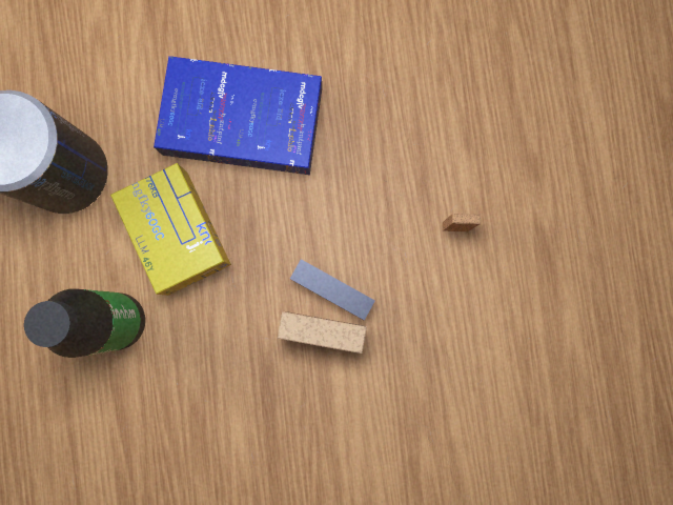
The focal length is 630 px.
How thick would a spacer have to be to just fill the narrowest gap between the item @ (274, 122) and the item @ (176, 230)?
approximately 1.2 centimetres
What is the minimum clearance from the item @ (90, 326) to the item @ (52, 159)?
approximately 7.7 centimetres
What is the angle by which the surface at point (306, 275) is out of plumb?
approximately 90 degrees
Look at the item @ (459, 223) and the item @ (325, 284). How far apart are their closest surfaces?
approximately 8.5 centimetres
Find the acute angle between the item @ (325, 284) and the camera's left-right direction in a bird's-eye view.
approximately 29 degrees
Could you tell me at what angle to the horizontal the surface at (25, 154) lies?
approximately 0 degrees
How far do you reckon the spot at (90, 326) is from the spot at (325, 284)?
approximately 18.6 centimetres
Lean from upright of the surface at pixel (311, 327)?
approximately 90 degrees
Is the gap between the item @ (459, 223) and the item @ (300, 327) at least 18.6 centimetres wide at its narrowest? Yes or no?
no
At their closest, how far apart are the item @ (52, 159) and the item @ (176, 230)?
approximately 2.1 centimetres
